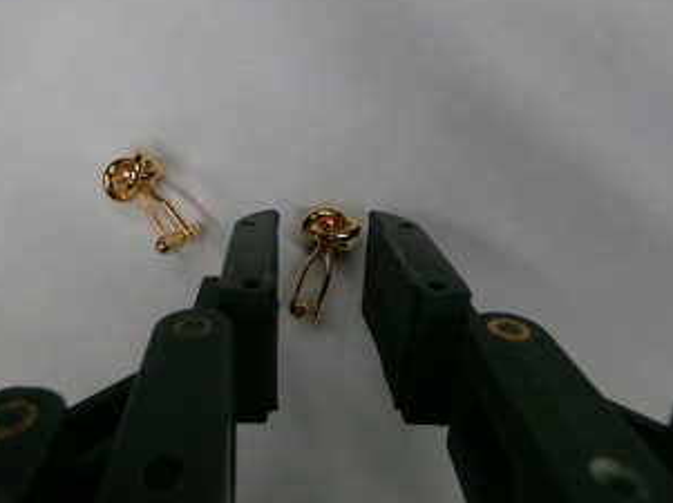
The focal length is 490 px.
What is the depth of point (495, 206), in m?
0.11
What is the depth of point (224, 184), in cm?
11.8
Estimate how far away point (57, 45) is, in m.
0.12
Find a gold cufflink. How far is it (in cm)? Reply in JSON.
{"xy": [133, 173], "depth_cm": 10.8}
